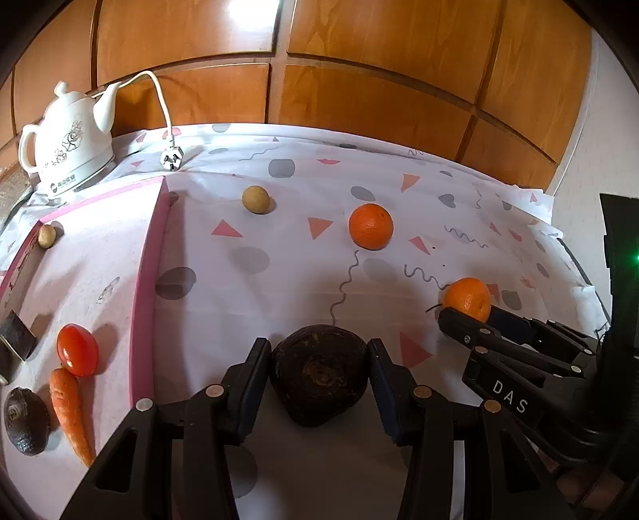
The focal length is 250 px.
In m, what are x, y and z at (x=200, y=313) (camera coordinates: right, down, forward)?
(-0.071, 0.022, 0.137)

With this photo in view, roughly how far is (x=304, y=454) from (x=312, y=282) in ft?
0.37

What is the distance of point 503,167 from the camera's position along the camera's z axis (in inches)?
16.43

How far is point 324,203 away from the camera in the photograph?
249 millimetres

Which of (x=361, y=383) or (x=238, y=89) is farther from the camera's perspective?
(x=238, y=89)

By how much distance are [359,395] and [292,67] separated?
44.3cm

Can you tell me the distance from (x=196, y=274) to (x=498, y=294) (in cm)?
27.5

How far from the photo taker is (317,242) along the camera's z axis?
0.675 ft

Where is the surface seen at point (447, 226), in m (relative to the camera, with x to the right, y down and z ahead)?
(0.164, -0.065, 0.272)

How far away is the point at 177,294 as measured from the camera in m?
0.14

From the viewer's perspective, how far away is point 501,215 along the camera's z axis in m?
0.32

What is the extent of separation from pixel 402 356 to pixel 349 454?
7.0cm

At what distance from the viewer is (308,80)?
12.13 inches

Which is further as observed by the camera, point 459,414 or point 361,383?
point 361,383

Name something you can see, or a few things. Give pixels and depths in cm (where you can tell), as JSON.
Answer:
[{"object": "loose plug", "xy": [171, 157], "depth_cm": 25.9}, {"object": "white kettle", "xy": [70, 141]}, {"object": "small tan round fruit", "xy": [255, 199], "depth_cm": 20.7}, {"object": "carrot", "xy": [72, 412]}, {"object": "dark brown round fruit", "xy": [319, 378], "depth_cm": 10.0}, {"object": "tomato", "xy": [77, 350]}]

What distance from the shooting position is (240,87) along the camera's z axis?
0.995ft

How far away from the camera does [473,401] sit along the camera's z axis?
0.403ft

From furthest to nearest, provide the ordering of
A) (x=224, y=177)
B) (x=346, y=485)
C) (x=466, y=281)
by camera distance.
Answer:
1. (x=224, y=177)
2. (x=466, y=281)
3. (x=346, y=485)
